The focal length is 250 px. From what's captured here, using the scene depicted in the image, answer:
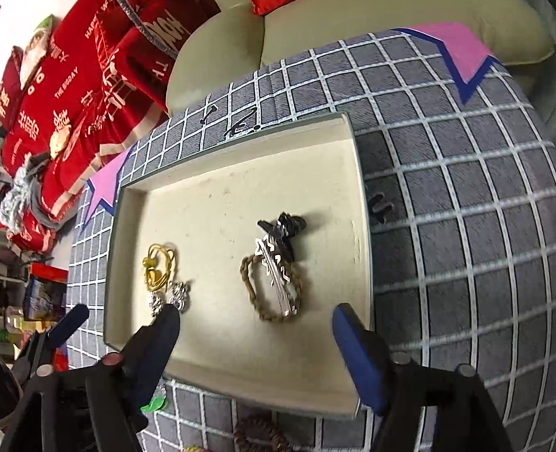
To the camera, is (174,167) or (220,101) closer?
(174,167)

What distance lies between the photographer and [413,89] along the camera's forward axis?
0.625ft

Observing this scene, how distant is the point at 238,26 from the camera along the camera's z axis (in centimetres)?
50.6

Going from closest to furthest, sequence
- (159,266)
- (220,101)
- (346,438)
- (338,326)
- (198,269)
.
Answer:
(338,326) → (346,438) → (198,269) → (159,266) → (220,101)

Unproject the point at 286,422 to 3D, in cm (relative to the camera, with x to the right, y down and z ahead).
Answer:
(1.0, 15.7, 15.9)

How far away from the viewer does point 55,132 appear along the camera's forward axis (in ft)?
3.62

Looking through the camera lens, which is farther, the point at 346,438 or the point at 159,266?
the point at 159,266

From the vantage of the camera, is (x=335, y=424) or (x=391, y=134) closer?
(x=335, y=424)

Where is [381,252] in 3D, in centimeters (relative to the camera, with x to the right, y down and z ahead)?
(7.5, 1.8, 17.1)

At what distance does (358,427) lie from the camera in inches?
5.37

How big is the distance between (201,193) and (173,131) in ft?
0.47

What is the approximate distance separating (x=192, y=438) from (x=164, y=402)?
0.05 m

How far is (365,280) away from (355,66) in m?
0.22

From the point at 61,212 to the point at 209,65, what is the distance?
1.46 metres

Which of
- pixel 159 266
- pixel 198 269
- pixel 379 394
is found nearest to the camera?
pixel 379 394

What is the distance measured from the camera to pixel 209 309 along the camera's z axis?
21.5 cm

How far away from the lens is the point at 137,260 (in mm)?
280

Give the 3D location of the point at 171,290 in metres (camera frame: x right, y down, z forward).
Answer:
(-0.110, 0.066, 0.240)

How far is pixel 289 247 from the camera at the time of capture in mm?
191

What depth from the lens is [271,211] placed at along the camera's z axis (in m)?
0.22

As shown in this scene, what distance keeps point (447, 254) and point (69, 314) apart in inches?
12.61

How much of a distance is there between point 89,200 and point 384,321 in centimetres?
55.2

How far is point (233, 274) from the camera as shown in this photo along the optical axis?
214mm
